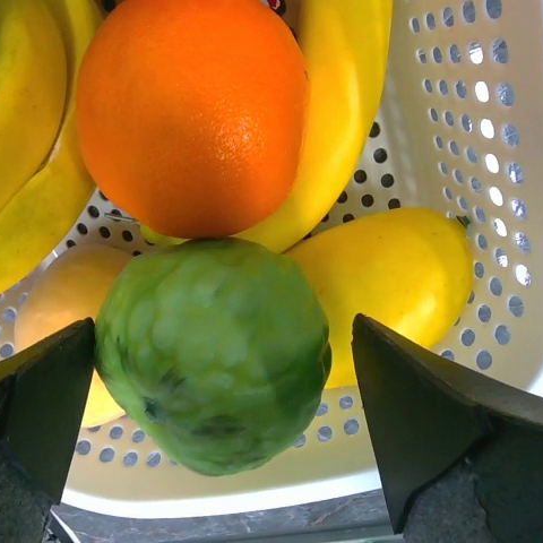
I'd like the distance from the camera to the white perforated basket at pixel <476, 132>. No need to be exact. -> Seen from the camera, the white perforated basket at pixel <476, 132> lies at a depth of 142 millimetres.
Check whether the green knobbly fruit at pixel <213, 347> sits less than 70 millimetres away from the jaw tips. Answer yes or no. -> Yes
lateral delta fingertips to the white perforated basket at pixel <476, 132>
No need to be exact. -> The lateral move that lines the hand up with the white perforated basket at pixel <476, 132> is 82 millimetres right.
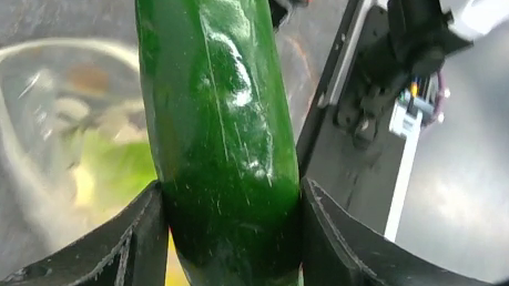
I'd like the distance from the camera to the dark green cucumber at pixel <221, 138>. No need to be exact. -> Seen from the camera, the dark green cucumber at pixel <221, 138> lies at a depth of 114 millimetres.
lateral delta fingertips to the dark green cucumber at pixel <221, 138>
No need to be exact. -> The lateral move that lines the hand up with the dark green cucumber at pixel <221, 138> is 4 millimetres left.
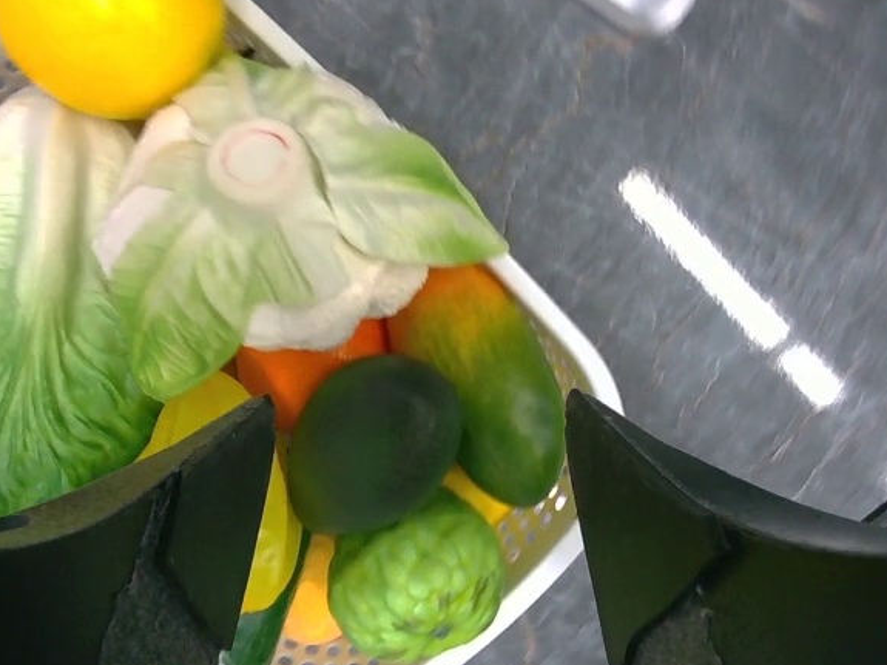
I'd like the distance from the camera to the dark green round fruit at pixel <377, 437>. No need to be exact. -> Seen from the camera, the dark green round fruit at pixel <377, 437> lies at a depth of 204 millimetres.
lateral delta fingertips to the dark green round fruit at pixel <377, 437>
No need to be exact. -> The lateral move that lines the hand up with the dark green round fruit at pixel <377, 437> is 14 millimetres left.
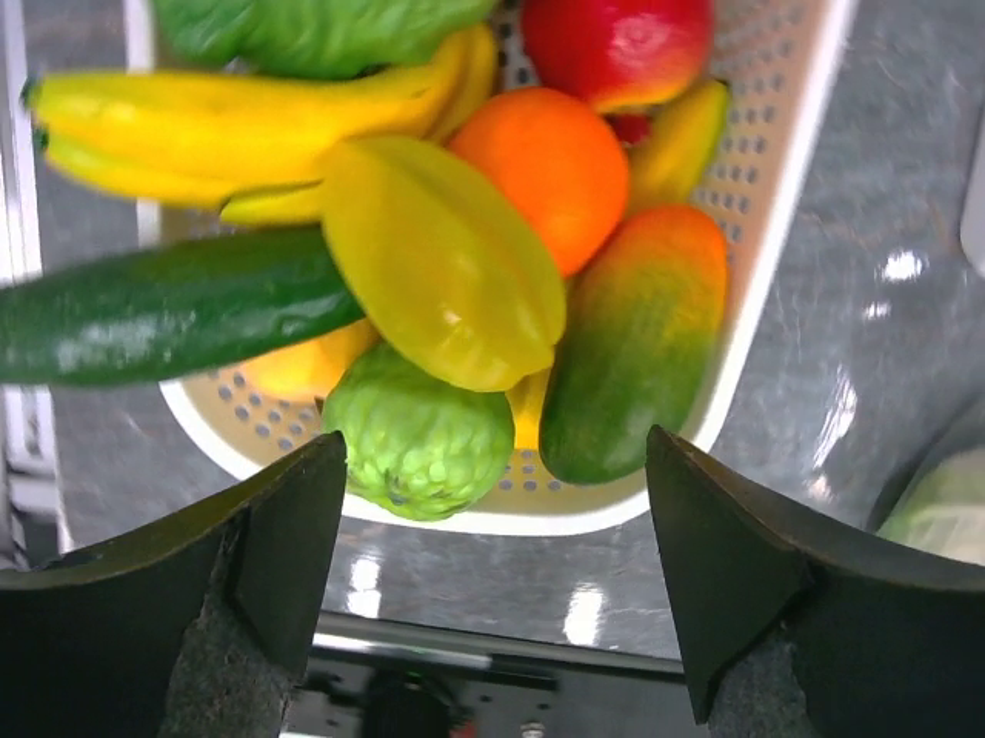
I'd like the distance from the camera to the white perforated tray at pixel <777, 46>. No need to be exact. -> Seen from the camera, the white perforated tray at pixel <777, 46> lies at a depth of 227 millimetres.
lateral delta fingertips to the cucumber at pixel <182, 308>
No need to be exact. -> The lateral move that lines the hand up with the cucumber at pixel <182, 308> is 106 millimetres left.
